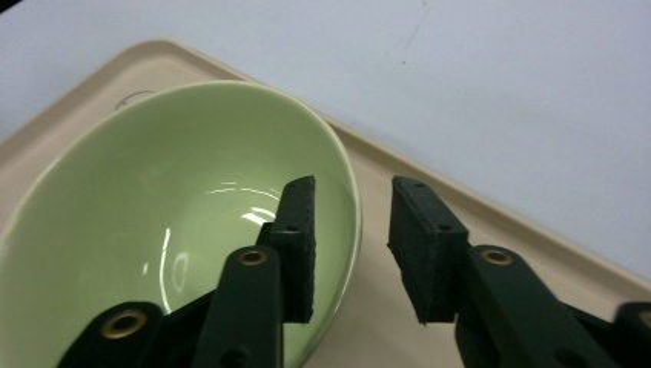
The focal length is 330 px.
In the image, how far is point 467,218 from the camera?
0.508ft

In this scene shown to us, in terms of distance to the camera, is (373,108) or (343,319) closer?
(343,319)

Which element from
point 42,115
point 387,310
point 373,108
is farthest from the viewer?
point 42,115

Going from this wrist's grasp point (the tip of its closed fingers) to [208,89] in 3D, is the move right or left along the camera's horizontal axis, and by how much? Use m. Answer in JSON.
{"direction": "left", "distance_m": 0.051}

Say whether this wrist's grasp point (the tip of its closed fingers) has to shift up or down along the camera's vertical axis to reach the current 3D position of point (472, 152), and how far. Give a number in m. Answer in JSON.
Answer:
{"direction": "up", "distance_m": 0.023}

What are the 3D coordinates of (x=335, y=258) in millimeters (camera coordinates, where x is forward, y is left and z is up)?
(105, -3, -24)

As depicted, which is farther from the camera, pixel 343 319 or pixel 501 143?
pixel 501 143

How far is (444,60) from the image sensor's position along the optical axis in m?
0.209

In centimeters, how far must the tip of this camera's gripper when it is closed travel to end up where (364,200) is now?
5.8

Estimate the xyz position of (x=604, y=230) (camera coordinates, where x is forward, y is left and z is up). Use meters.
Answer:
(0.146, -0.123, -0.021)

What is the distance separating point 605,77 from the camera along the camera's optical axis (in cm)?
18.4

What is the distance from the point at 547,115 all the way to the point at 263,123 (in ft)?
0.500

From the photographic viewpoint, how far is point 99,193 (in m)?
0.123

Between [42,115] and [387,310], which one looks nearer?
[387,310]

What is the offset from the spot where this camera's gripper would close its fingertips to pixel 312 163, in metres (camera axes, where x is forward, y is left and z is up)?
(0.011, 0.013, 0.014)

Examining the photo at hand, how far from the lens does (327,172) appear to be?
11.3cm

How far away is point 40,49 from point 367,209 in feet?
1.041

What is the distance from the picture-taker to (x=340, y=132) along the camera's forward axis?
0.184 meters

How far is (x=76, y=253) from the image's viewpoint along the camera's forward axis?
0.113 m

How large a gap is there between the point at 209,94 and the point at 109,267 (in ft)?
0.254

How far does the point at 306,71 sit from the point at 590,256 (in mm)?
182

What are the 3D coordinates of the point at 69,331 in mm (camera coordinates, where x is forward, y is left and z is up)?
(96, 74, -43)

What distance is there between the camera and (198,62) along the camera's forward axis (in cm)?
23.2

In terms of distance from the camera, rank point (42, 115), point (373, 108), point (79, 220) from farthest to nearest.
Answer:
point (42, 115), point (373, 108), point (79, 220)

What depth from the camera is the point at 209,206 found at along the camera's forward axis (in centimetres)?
16.6

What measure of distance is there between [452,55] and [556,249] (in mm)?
131
